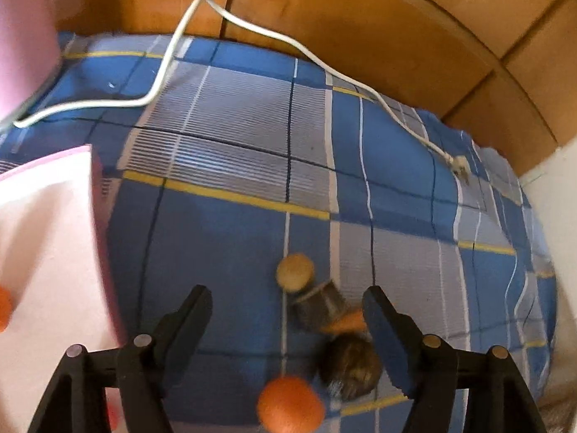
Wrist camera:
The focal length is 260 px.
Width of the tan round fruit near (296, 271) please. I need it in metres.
0.024 m.

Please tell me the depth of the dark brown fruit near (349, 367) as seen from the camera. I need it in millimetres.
137 mm.

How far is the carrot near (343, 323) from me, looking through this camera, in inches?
6.2 in.

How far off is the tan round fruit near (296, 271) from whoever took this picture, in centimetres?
15.5 cm.

